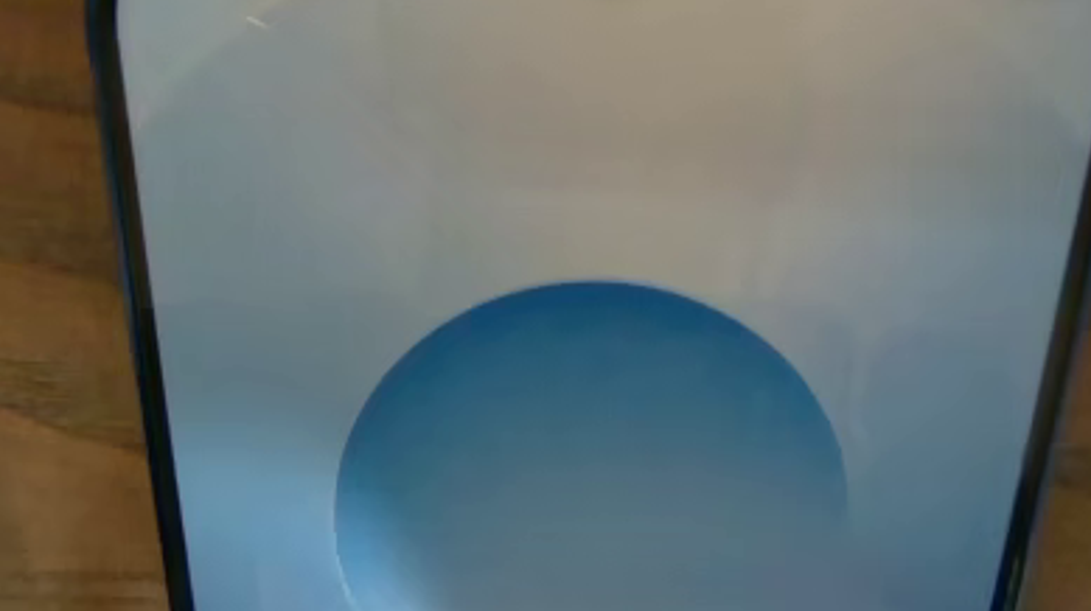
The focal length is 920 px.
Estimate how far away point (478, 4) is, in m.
0.066
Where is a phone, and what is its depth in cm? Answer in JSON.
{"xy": [612, 189], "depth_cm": 7.0}
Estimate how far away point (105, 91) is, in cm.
7.2
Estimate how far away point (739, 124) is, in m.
0.068
